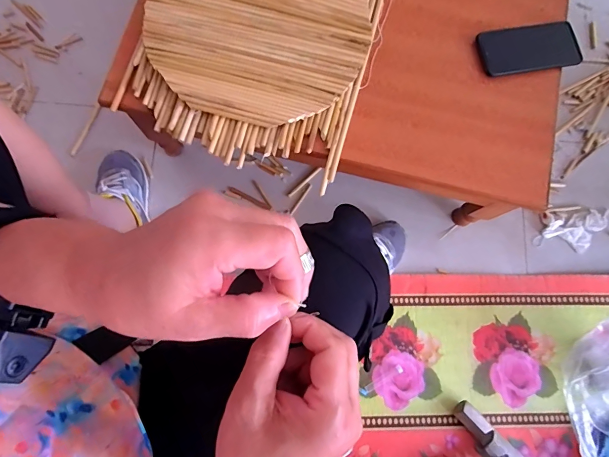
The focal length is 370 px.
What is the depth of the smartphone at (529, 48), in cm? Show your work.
Edge pixels: (478, 56), (577, 41)
Physical size across the line of sight ≈ 15.9 cm
Size in the image = √((577 − 478)² + (56 − 41)²) = 100 px
Distance from the camera = focal length × physical size ÷ size in the image = 370 × 15.9 ÷ 100 = 58.8 cm
